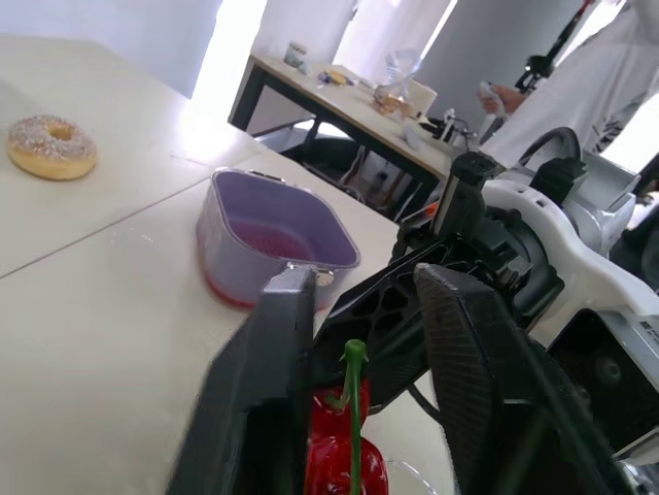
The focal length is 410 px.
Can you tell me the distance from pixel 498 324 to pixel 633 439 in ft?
0.301

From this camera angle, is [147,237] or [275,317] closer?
[275,317]

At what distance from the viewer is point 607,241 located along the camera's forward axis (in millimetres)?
175

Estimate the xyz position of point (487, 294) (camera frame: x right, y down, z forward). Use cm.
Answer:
(3.0, 0.8, 7.6)

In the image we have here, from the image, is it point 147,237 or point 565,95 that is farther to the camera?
point 565,95

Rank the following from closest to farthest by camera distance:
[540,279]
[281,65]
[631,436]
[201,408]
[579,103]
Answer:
[201,408], [631,436], [540,279], [579,103], [281,65]

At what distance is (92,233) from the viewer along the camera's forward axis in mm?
371

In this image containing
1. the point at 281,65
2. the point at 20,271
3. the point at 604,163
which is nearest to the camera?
the point at 604,163

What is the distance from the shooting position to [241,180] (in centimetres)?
44.9

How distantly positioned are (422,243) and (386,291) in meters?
0.027

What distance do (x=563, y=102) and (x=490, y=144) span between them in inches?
7.06

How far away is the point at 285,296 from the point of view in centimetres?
7.8

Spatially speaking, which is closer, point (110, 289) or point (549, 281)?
point (549, 281)

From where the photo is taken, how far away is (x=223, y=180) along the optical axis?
428 millimetres

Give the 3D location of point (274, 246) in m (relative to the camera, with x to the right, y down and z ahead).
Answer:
(-0.064, -0.003, 0.467)

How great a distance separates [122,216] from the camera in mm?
406

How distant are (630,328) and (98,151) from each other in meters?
0.522

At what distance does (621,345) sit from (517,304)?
0.031 meters

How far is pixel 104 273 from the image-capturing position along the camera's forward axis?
1.115 feet

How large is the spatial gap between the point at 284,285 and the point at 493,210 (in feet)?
0.334

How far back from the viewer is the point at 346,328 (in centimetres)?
12.3

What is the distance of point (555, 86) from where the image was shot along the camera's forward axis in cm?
93.7

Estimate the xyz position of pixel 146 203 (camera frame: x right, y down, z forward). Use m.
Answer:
(-0.200, -0.050, 0.441)
